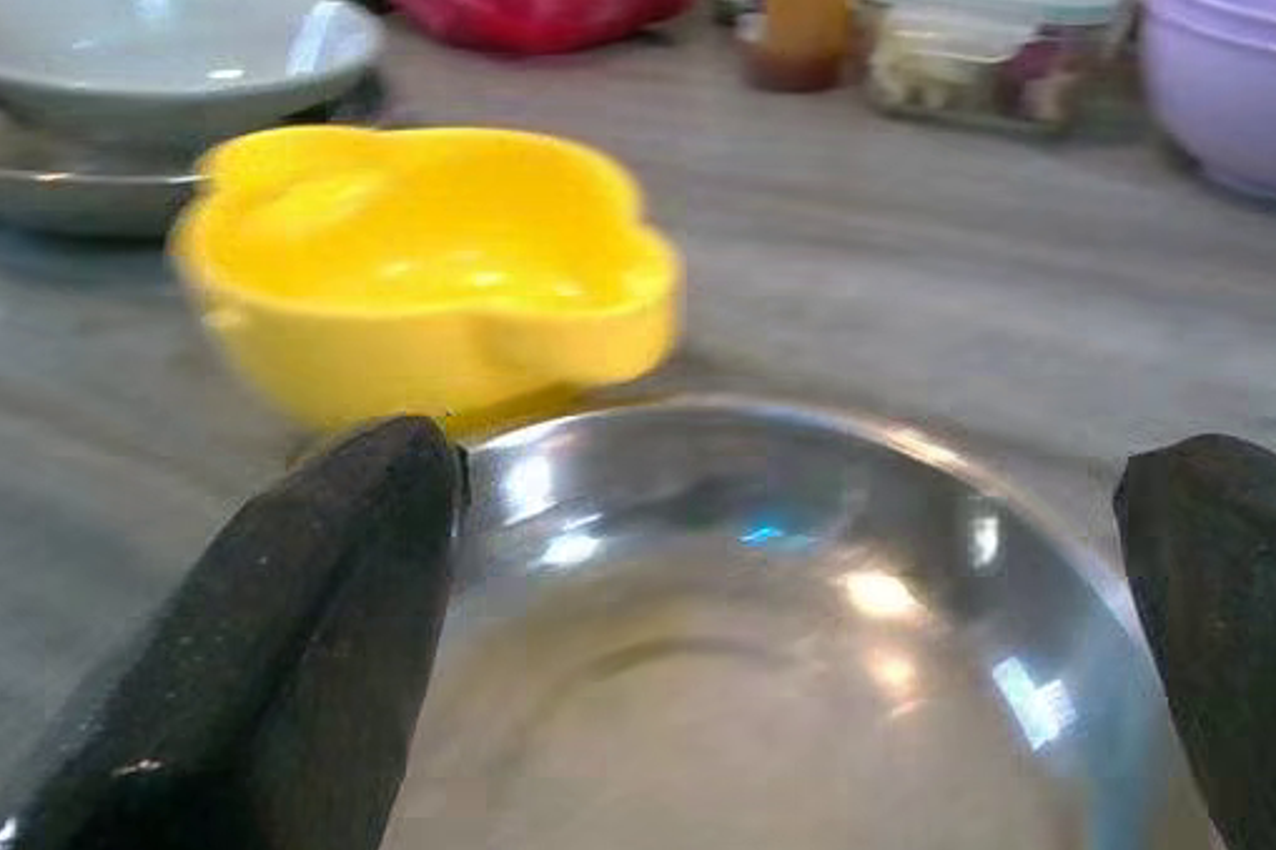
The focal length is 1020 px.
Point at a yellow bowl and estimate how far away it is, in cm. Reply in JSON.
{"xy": [462, 277], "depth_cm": 29.2}
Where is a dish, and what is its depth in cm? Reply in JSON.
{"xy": [795, 730], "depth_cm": 19.2}
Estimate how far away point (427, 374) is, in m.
0.22
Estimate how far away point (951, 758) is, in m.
0.18
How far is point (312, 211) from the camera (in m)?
0.28
